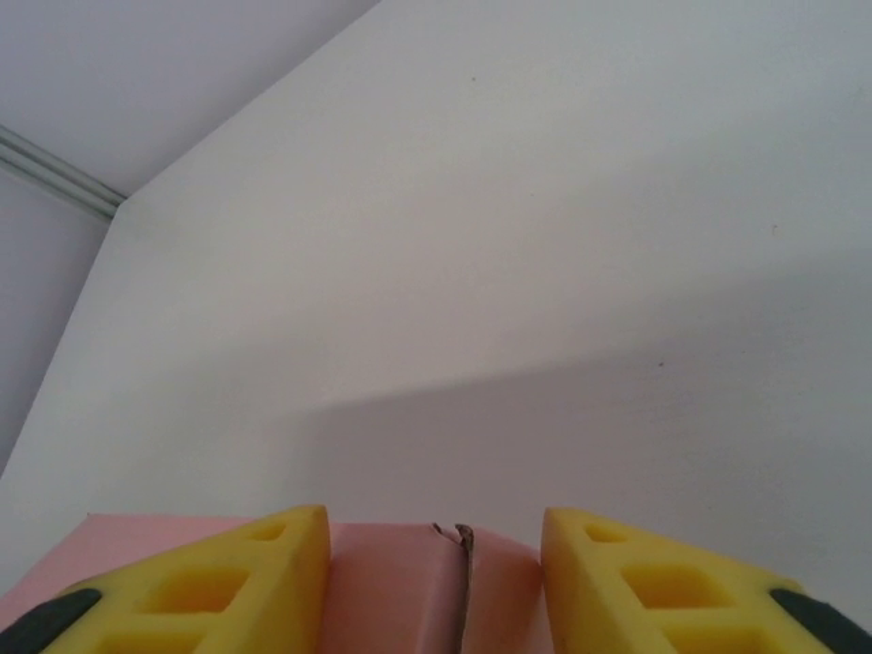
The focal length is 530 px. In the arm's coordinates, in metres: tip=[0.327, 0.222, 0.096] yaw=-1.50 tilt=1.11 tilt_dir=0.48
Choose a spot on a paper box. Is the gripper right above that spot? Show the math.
Paper box: at (409, 600)
Going straight down, the gripper lands at: (443, 528)
Gap right in the image: about 0.002 m
Gap up in the image: about -0.011 m
Image right, in the arm's axes = (cos(yaw), sin(yaw)) = (cos(-1.50), sin(-1.50)) = (0.071, -0.997)
Image up, in the arm's axes = (-sin(yaw), cos(yaw)) = (0.997, 0.071)
Move = gap right * image right + gap up * image up = 0.002 * (0.071, -0.997) + (-0.011) * (0.997, 0.071) = (-0.011, -0.003) m
New position = tip + move = (0.327, 0.222) + (-0.011, -0.003) = (0.316, 0.219) m
Distance to move = sqrt((-0.011)^2 + (-0.003)^2) = 0.011 m
Lined up (within 0.02 m)? 0.011 < 0.02, so yes
